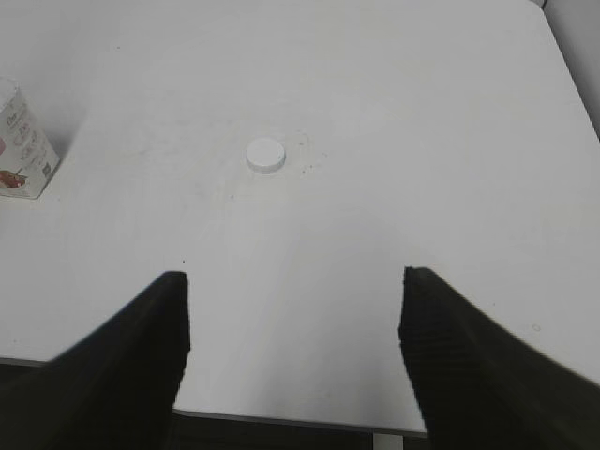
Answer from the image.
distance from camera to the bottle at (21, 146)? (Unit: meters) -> 0.389 meters or so.
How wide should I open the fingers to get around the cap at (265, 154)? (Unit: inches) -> Approximately 1.5 inches.
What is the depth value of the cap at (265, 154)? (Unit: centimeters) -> 45.8 centimeters from the camera.
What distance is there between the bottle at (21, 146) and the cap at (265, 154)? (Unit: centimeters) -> Somewhere around 21.1 centimeters.
